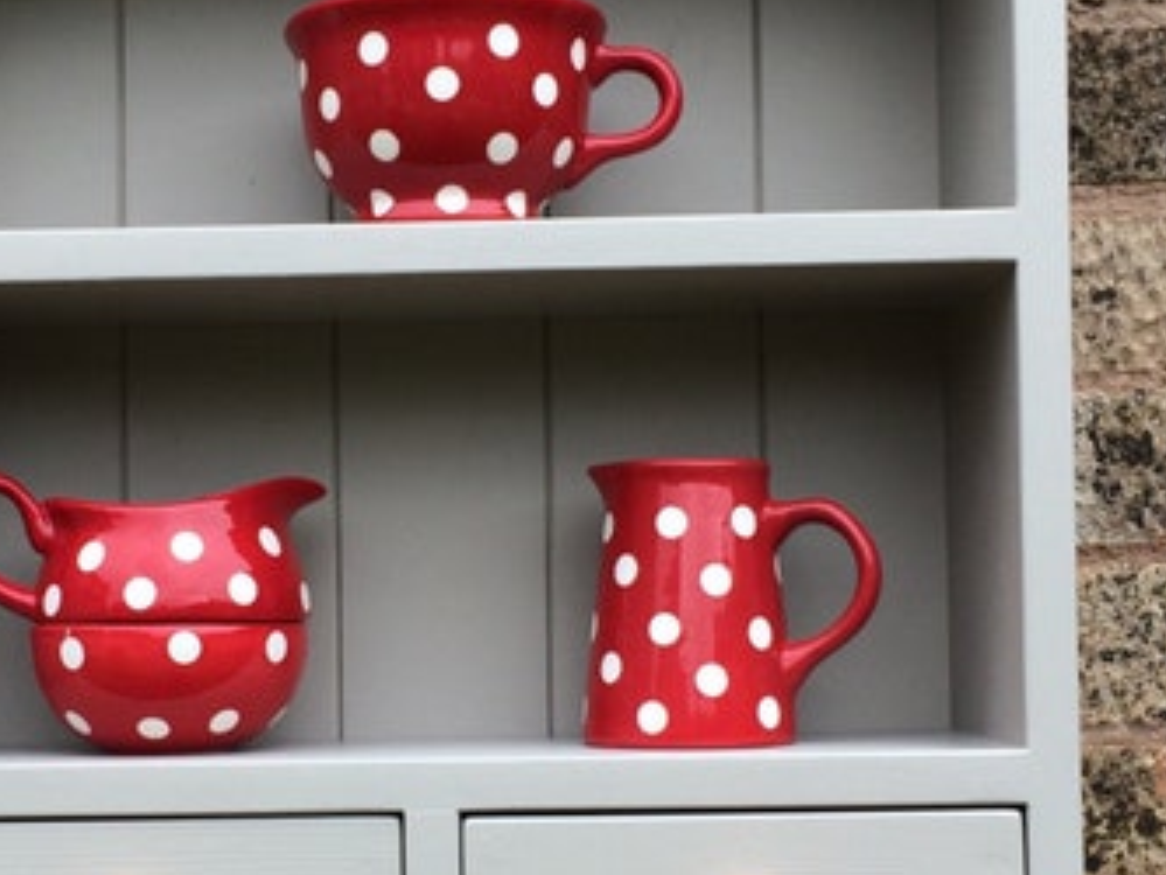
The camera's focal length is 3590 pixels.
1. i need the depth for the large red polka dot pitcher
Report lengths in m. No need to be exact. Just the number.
1.4
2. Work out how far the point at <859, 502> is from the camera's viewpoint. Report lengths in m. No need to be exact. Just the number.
1.5
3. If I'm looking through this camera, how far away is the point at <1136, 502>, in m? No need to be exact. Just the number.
1.5
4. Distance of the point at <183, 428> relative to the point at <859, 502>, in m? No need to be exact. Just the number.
0.3
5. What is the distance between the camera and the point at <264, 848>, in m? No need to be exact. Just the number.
1.3
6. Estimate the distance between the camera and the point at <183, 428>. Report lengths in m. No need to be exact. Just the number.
1.5
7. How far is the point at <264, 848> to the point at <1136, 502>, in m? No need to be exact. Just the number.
0.4
